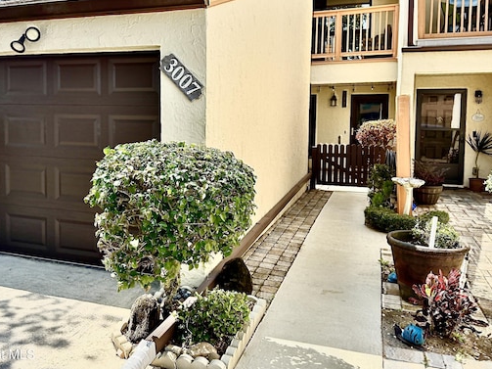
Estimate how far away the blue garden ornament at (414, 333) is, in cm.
298.2
